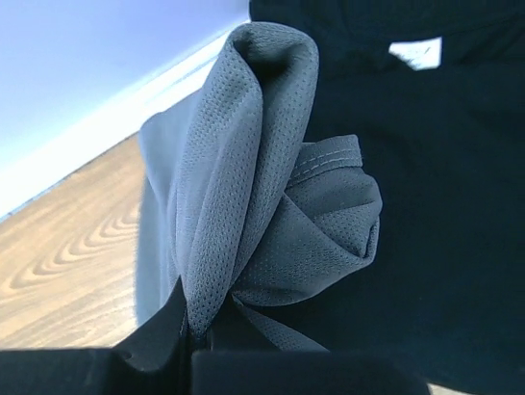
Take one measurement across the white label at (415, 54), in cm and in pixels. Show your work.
Real size: about 1.8 cm
Opposite edges: (414, 42), (418, 69)
Apparent size = sqrt((418 - 414)^2 + (69 - 42)^2) = 27 px
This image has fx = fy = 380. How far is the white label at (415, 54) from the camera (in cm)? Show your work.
Distance = focal length * real size / apparent size = 380 * 1.8 / 27 = 25.3 cm
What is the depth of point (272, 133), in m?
0.105
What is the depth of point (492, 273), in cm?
22.0
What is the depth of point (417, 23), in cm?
23.4
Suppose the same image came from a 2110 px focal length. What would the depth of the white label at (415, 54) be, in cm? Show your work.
Distance = focal length * real size / apparent size = 2110 * 1.8 / 27 = 140.7 cm
